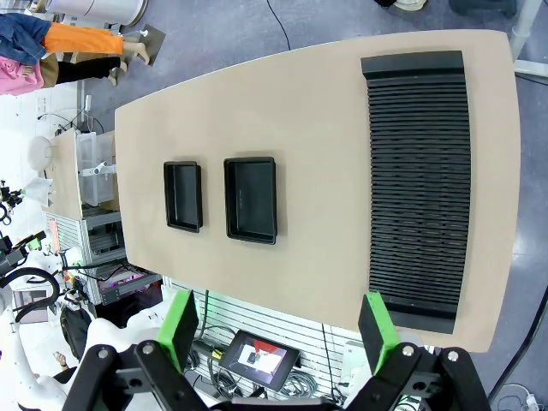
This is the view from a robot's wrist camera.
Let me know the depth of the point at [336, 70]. about 54.5 cm
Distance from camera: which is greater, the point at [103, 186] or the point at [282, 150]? the point at [103, 186]
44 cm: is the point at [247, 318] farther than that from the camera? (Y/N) Y
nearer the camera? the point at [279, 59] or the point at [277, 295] the point at [279, 59]
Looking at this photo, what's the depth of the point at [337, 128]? about 56.9 cm
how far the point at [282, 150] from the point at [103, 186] about 187.8 cm
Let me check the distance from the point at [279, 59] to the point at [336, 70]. about 13.9 cm
